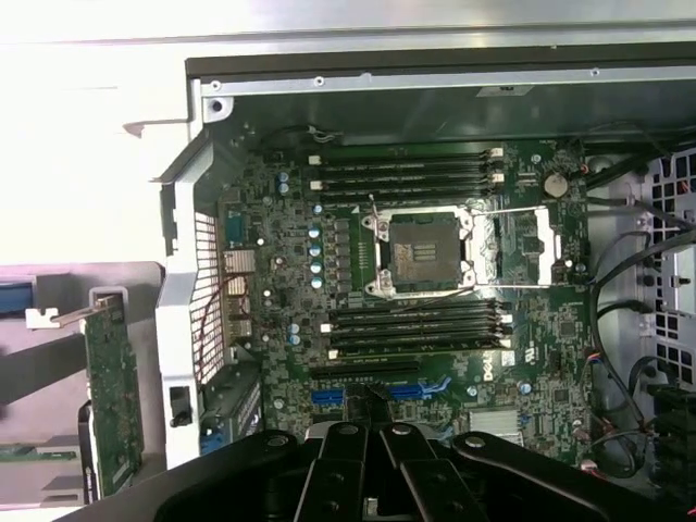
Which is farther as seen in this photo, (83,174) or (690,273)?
(83,174)

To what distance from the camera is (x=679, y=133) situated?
1.163 feet

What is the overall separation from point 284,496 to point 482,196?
31.0 cm

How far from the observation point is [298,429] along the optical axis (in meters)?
0.362

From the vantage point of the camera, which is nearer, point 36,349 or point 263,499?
point 263,499

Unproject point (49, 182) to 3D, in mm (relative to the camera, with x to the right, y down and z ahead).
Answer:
(-259, -73, 369)

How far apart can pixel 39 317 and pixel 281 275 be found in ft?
0.549

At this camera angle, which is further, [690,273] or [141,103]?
[690,273]

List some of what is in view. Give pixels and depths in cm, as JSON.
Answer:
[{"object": "processor socket", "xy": [423, 251], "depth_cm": 35.8}, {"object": "gpu", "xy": [113, 392], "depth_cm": 31.5}]

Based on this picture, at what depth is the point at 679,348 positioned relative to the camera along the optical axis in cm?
35.3

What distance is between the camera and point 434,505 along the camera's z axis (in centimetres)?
7.3

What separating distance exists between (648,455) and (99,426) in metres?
0.423

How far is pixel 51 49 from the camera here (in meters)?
0.365

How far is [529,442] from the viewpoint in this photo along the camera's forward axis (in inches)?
14.45

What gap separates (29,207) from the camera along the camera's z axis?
0.369 meters

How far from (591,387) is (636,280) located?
4.22 inches

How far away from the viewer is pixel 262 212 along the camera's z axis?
355 mm

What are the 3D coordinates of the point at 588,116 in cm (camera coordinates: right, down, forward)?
(17.0, -10.5, 29.8)
